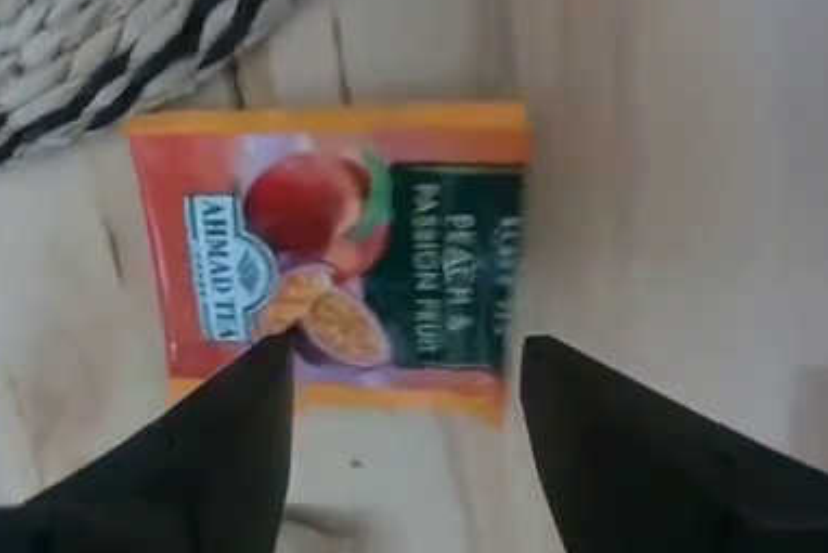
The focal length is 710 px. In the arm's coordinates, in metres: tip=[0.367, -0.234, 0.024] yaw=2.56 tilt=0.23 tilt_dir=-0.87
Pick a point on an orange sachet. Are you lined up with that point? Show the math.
Orange sachet: at (339, 256)
Spot straight below the gripper: (420, 313)
Error right in the image ≈ -0.015 m
Error up in the image ≈ 0.010 m
Image right, in the arm's axes = (cos(yaw), sin(yaw)) = (cos(2.56), sin(2.56)) = (-0.836, 0.549)
Image up, in the arm's axes = (-sin(yaw), cos(yaw)) = (-0.549, -0.836)
Move = error right × image right + error up × image up = -0.015 × (-0.836, 0.549) + 0.010 × (-0.549, -0.836) = (0.007, -0.017) m
Target = tip + move = (0.367, -0.234) + (0.007, -0.017) = (0.374, -0.251) m
Distance to move = √(0.007² + (-0.017)²) = 0.018 m
Lined up (within 0.02 m)? 0.018 < 0.02, so yes
